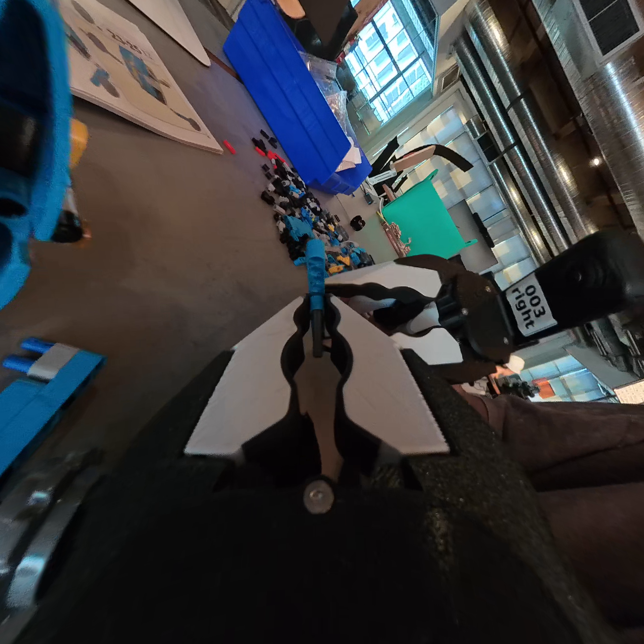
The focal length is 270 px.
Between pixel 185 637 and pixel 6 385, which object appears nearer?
pixel 185 637

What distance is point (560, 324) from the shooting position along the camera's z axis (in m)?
0.17

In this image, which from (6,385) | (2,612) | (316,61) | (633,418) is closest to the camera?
(2,612)

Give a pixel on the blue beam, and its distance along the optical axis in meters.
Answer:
(315, 268), 0.123 meters

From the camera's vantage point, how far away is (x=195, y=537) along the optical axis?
1.81 inches

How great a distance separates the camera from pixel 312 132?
453mm

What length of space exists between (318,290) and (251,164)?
29.3cm

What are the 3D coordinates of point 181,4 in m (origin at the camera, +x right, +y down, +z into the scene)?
(-0.206, -0.465, 0.396)

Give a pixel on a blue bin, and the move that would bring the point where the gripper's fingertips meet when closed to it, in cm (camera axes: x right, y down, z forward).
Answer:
(289, 94), offset (-5.4, -35.9, 29.1)

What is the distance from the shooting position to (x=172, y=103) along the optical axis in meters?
0.25

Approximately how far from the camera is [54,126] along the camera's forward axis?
3.6 cm

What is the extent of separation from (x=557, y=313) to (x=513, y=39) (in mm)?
5993

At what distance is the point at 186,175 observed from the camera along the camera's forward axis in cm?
22.5

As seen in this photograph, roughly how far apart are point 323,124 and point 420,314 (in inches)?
15.63

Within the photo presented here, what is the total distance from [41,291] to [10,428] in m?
0.06

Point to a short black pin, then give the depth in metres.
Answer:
[318, 331], 0.132 metres

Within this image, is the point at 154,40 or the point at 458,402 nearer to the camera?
the point at 458,402

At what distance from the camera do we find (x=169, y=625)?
0.04 m

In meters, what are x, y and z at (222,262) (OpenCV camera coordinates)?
(-0.078, -0.047, 0.212)

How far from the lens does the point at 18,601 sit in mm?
61
